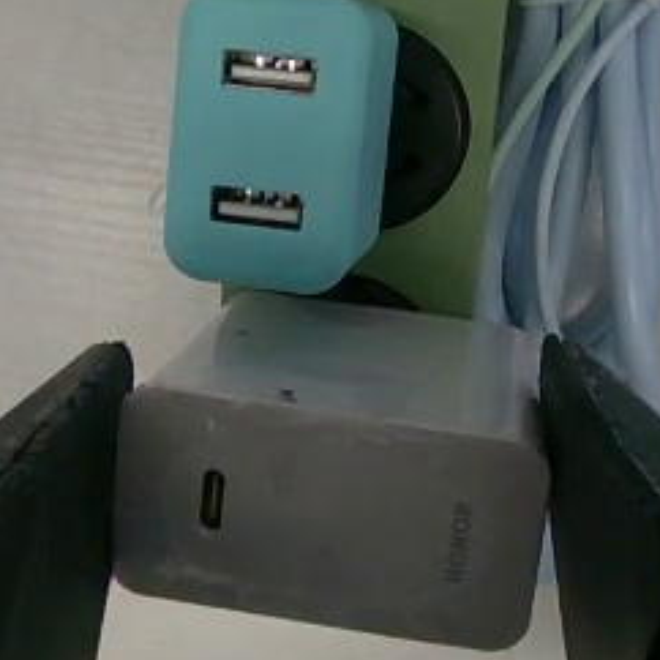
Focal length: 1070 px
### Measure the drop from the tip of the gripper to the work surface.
approximately 9.2 cm

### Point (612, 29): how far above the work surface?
approximately 1.9 cm

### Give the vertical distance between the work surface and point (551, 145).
approximately 1.8 cm

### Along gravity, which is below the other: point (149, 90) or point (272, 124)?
point (149, 90)

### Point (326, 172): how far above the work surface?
approximately 9.2 cm

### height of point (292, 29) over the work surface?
approximately 8.9 cm

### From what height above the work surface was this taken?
approximately 23.0 cm

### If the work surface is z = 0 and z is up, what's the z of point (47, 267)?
approximately 0.0 cm

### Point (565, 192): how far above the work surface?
approximately 1.6 cm

